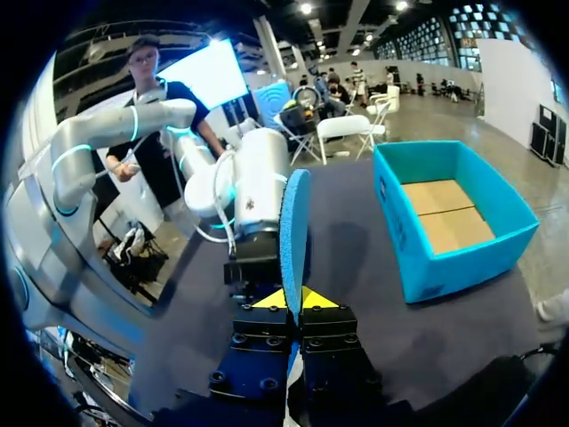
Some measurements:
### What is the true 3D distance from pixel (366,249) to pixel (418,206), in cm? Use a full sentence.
Measured point to point, pixel (366,249) and pixel (418,206) are 19.8 cm apart.

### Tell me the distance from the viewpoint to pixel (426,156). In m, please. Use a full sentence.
Pixel (426,156) is at a depth of 0.425 m.

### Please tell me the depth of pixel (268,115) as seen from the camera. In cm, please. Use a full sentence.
The distance from the camera to pixel (268,115) is 276.8 cm.

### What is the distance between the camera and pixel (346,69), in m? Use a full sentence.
Pixel (346,69) is at a depth of 4.778 m.

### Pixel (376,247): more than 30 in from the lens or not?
No

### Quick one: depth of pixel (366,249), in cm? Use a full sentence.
The camera is separated from pixel (366,249) by 38.4 cm.

